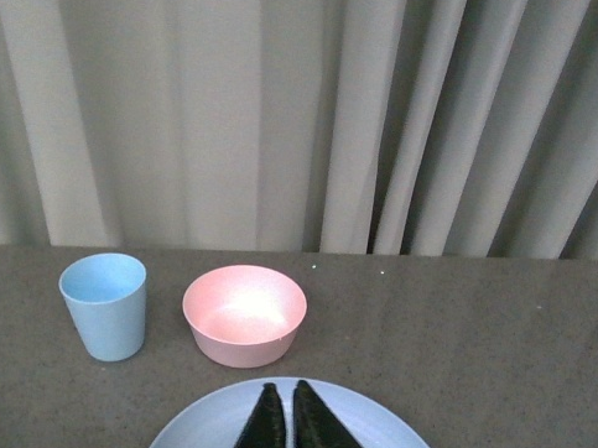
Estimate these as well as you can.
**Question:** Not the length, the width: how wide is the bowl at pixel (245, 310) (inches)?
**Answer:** 4.5

